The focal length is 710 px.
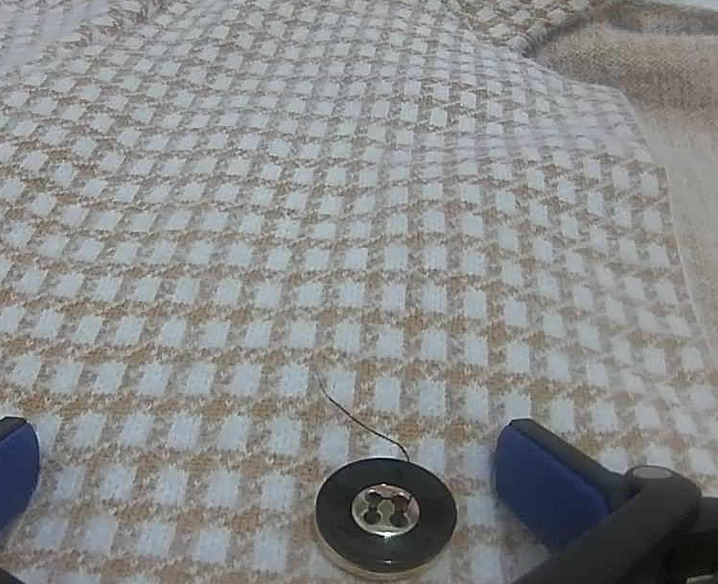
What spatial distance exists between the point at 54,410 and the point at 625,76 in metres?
0.268

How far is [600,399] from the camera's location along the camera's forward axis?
17.0 centimetres

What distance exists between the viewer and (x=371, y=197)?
0.734ft

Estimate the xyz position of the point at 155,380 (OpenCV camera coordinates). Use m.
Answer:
(-0.046, 0.020, 0.158)

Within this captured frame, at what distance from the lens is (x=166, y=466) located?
0.141 m

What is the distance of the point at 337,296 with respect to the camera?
18.9 cm

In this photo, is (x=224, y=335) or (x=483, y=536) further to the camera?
(x=224, y=335)

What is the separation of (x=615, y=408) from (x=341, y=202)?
10.4cm

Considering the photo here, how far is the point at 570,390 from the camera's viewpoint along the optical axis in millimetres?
171

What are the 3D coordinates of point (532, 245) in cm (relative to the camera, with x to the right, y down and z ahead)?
(5.3, -1.4, 21.1)

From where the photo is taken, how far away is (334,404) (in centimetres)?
16.0

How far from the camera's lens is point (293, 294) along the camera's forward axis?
187 mm

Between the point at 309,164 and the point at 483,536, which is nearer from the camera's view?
the point at 483,536

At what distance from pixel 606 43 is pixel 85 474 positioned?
27.4 centimetres

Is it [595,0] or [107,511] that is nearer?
[107,511]

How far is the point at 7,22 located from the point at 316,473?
27.6cm

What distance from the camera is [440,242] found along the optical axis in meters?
0.208

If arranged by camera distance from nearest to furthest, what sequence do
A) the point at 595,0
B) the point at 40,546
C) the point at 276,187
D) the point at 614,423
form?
the point at 40,546 < the point at 614,423 < the point at 276,187 < the point at 595,0

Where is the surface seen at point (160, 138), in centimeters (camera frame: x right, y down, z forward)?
(-6.6, -5.2, 23.0)

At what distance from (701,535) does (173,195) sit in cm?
17.4

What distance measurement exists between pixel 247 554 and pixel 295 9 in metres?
0.254

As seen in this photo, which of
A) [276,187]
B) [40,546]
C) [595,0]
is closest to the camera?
[40,546]

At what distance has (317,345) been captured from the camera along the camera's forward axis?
0.174 m
